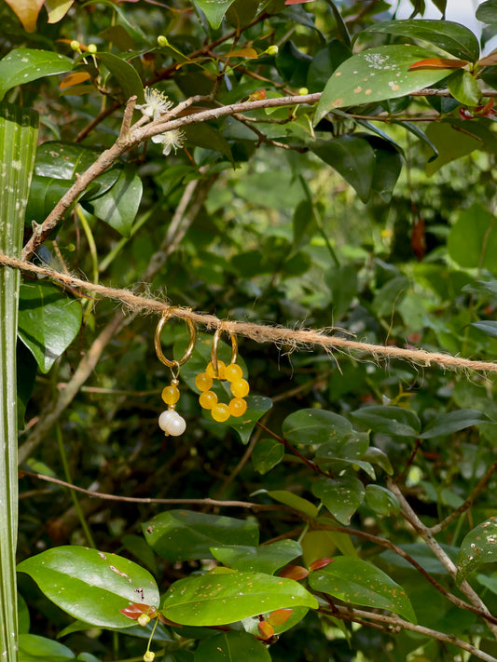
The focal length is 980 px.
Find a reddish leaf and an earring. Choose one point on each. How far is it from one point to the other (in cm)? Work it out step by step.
Reddish leaf: pixel (438, 63), depth ~ 31.5 cm
Earring: pixel (172, 390), depth ~ 32.2 cm
Difference across the image ~ 13.6 cm
Depth difference = 32.2 - 31.5 = 0.7 cm
Straight-line distance = sqrt(difference across the image**2 + depth difference**2) = sqrt(13.6**2 + 0.7**2) = 13.6 cm
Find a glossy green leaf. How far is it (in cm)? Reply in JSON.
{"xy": [230, 597], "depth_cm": 30.8}
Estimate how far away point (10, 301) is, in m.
0.32
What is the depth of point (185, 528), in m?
0.39
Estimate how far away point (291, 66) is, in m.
0.42
